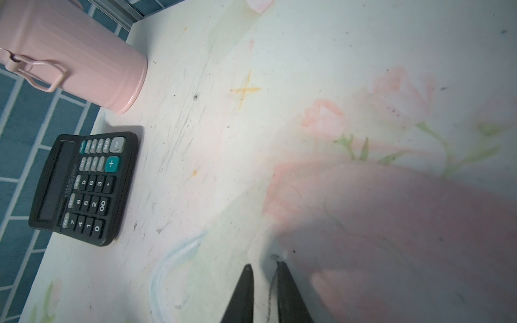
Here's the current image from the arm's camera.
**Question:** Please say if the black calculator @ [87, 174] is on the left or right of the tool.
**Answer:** left

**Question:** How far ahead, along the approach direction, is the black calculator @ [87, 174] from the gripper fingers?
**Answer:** ~13.1 centimetres

